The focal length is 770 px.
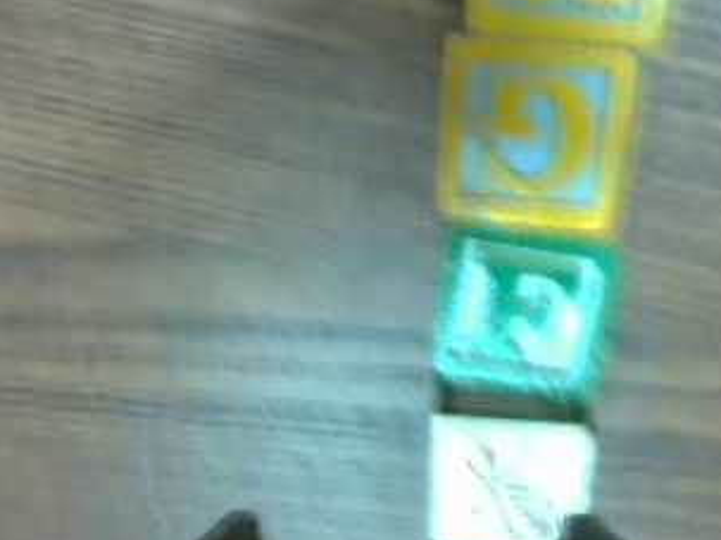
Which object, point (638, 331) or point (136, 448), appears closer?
point (638, 331)

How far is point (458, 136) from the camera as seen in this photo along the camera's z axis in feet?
0.408

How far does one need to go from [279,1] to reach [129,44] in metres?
0.033

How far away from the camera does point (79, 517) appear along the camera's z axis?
0.208 meters

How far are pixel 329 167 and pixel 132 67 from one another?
45 millimetres

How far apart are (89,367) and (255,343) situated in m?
0.043

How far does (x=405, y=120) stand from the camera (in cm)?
15.5

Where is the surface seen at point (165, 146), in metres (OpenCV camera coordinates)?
(-0.041, -0.026, 0.167)

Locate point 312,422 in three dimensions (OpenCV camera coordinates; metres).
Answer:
(-0.011, 0.036, 0.184)

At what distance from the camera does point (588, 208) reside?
0.124 meters

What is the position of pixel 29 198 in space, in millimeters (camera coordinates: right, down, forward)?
(-74, -16, 177)

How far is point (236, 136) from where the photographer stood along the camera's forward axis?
163mm

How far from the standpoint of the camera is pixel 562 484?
0.143 meters

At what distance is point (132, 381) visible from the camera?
19.0 centimetres

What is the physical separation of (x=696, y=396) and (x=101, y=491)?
0.488ft

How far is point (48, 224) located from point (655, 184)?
0.433 feet

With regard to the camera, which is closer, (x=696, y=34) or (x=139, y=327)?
(x=696, y=34)

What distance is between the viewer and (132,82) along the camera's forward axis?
0.534 ft

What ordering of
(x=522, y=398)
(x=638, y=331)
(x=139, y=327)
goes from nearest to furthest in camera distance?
(x=522, y=398) < (x=638, y=331) < (x=139, y=327)

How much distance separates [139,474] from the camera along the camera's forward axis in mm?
199

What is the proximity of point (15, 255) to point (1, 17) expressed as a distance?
53 mm

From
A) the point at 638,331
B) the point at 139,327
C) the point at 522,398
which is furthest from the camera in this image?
the point at 139,327
